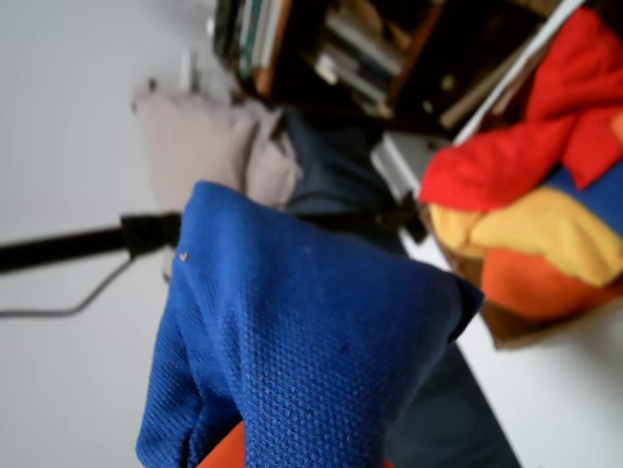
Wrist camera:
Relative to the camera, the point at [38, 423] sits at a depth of 1.148 metres.
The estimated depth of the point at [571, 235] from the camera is 0.205 metres.
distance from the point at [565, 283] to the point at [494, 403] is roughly 0.195 metres
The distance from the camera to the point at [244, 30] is 0.755 metres.
